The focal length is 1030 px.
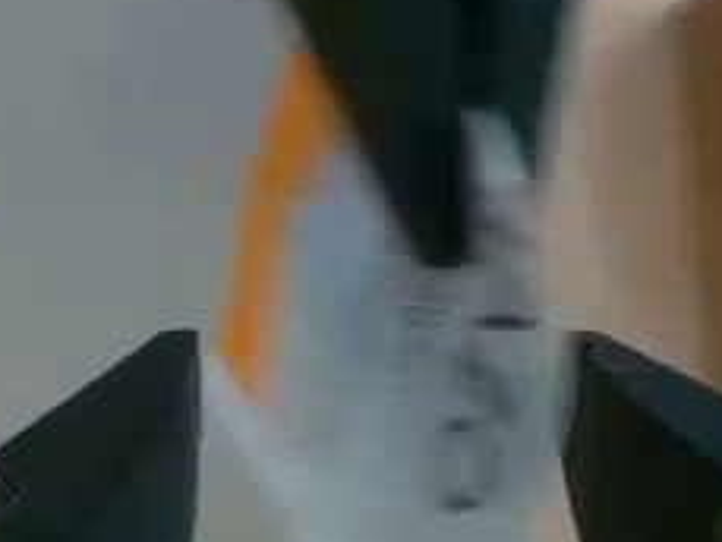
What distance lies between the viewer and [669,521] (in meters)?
0.09

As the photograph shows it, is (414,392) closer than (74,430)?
No

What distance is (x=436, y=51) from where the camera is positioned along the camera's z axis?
0.10 m

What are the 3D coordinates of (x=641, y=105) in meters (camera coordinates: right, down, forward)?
(0.087, -0.052, 0.321)

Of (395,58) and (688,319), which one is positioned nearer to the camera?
(395,58)

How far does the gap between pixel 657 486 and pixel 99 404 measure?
46mm

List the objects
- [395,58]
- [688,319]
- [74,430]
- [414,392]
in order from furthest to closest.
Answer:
[688,319] → [414,392] → [395,58] → [74,430]

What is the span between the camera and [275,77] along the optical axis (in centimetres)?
30.2

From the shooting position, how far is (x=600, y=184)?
0.31 m

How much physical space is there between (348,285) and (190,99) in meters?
0.18

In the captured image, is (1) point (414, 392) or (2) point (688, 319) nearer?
(1) point (414, 392)

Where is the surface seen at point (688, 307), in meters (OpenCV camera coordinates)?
(0.096, 0.010, 0.309)

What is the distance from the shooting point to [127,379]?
9.0 cm

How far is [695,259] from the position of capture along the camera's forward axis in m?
0.31

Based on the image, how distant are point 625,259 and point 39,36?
18.4 centimetres

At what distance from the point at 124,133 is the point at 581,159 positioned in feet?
0.45

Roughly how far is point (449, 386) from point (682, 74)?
0.24m

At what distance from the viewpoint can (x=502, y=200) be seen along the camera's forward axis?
10.6 cm

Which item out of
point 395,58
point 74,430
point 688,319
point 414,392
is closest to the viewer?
point 74,430

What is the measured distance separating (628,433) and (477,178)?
0.100 feet

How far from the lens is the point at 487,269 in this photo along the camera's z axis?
10.9 cm

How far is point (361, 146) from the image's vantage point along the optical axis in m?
0.11

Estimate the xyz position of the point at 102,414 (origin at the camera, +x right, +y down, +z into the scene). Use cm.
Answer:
(-2.1, 1.2, 8.3)
